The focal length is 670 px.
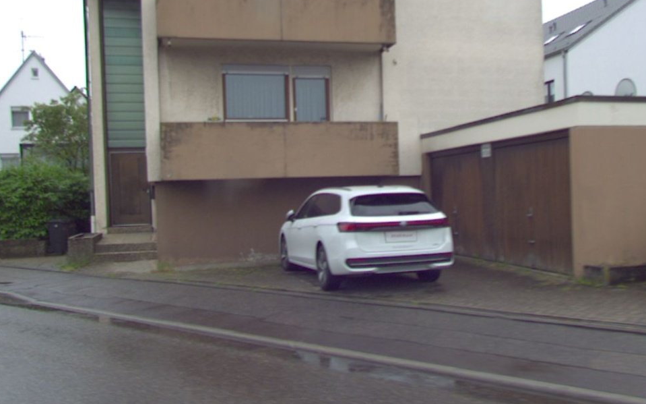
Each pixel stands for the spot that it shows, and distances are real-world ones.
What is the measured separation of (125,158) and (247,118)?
6.15 metres

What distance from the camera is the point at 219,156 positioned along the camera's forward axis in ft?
42.9

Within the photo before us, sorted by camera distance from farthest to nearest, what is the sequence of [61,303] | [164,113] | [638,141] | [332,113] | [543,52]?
[543,52] > [332,113] > [164,113] > [61,303] > [638,141]

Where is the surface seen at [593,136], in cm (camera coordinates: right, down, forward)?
(382, -90, 943)

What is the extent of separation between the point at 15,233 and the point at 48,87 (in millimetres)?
22528

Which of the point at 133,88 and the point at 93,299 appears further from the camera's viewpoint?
the point at 133,88

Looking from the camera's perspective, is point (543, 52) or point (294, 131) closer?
point (294, 131)

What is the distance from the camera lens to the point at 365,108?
14.9 meters

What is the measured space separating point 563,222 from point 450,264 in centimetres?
233

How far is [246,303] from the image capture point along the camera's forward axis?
9585 mm

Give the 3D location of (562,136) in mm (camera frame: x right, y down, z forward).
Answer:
(3597, -959, 10054)

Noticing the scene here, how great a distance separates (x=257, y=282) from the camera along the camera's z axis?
1122 centimetres

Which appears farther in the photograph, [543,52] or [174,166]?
[543,52]

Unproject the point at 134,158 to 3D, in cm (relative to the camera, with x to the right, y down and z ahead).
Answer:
(-546, -124, 1952)

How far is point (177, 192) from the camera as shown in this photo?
14.0 meters

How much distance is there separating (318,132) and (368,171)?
1287 millimetres

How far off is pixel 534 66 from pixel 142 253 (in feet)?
32.7

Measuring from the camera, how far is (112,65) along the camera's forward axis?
19.4m

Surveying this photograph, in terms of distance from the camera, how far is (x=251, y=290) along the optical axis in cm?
1047

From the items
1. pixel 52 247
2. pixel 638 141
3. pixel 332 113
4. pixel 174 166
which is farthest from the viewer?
pixel 52 247

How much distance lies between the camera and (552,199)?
10396mm

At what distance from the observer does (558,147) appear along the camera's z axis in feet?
33.3

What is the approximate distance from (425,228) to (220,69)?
6.88 m
